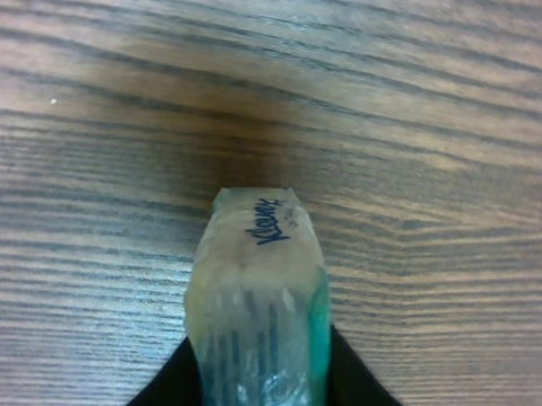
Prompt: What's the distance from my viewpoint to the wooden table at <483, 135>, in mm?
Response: It's roughly 110 mm from the lens.

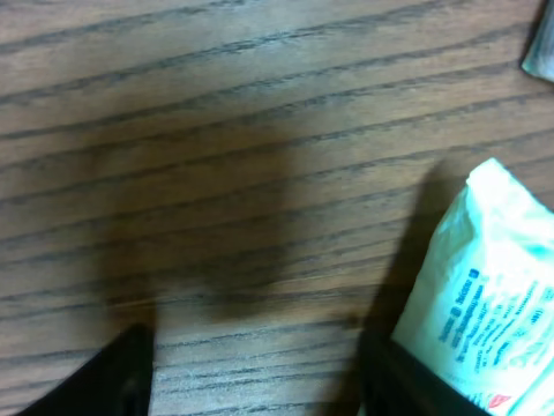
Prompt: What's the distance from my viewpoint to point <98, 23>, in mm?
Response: It's roughly 80 mm from the lens.

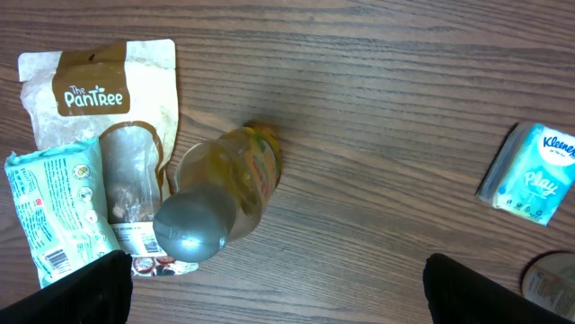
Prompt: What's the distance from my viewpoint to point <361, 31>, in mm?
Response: It's roughly 251 mm from the lens.

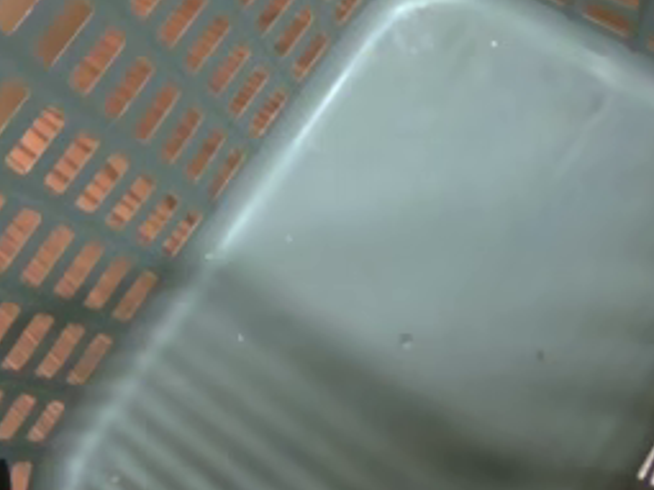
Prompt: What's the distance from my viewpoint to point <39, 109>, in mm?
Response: It's roughly 259 mm from the lens.

